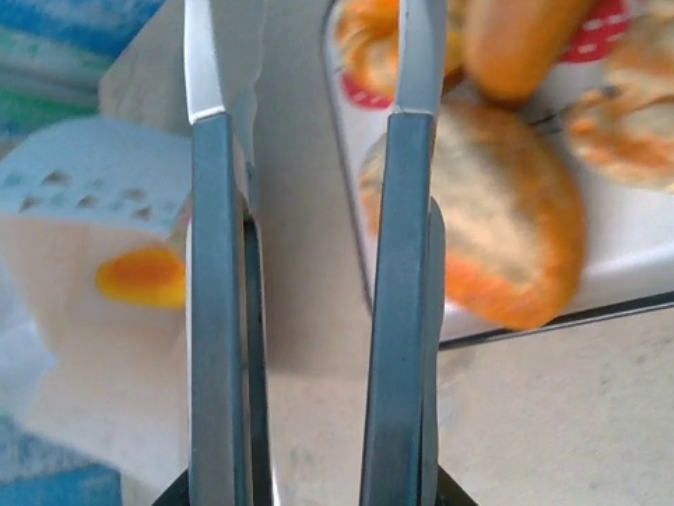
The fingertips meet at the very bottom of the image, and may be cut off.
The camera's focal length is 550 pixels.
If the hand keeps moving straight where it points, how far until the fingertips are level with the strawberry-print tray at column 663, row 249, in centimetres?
16

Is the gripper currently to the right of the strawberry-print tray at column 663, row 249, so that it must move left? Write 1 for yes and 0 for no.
0

